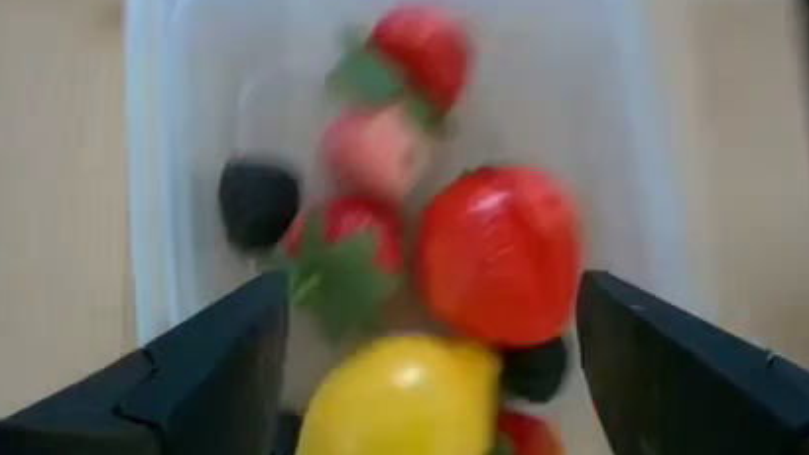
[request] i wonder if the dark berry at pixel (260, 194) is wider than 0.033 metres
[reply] no
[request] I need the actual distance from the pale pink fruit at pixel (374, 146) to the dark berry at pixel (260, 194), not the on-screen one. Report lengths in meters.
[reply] 0.035 metres
